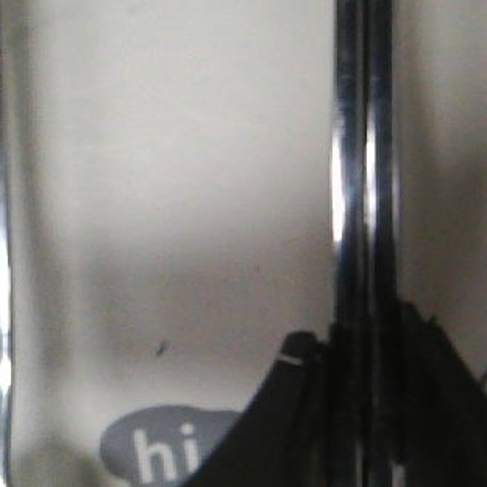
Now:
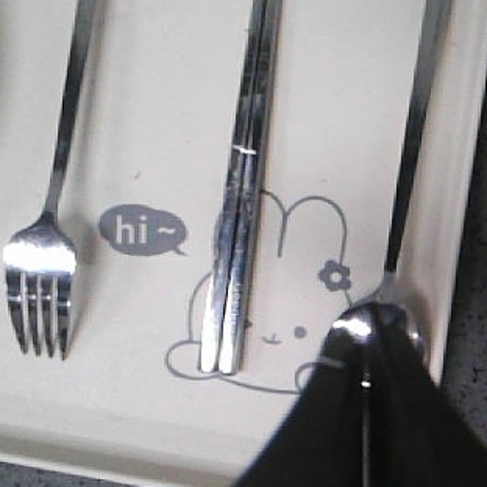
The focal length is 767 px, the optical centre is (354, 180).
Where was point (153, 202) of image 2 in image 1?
[203, 395]
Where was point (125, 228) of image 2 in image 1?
[155, 453]
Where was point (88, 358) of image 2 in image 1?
out of view
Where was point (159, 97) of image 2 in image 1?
[180, 184]
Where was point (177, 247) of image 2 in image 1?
hidden
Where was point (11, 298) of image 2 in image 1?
out of view
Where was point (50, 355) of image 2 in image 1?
out of view
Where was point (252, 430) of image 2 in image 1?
out of view
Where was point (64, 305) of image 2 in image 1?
out of view
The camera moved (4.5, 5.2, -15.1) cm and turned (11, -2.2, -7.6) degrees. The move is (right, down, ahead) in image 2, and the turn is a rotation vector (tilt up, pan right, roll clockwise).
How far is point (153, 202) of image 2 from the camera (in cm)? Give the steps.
Match in image 1: (203, 395)
Lens distortion: small
With the camera's turn undone = (203, 395) rotated by (-11, 2.2, 7.6) degrees = (184, 540)
Parallax in y = 540 − 202 = 338 px
Pixels from centre = 540 − 180 = 360 px
Depth = (focal length × move down − pixels from centre × move ahead) / parallax = (767 × 5.2 − 360 × (-15.1)) / 338 = (3988.4 − (-5436)) / 338 = 9424.4 / 338 = 27.9 cm
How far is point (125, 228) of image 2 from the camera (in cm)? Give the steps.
Match in image 1: (155, 453)
Lens distortion: small
With the camera's turn undone = (155, 453) rotated by (-11, 2.2, 7.6) degrees = (123, 598)
Parallax in y = 598 − 228 = 370 px
Pixels from centre = 598 − 180 = 418 px
Depth = (focal length × move down − pixels from centre × move ahead) / parallax = (767 × 5.2 − 418 × (-15.1)) / 370 = (3988.4 − (-6311.8)) / 370 = 10300.2 / 370 = 27.8 cm
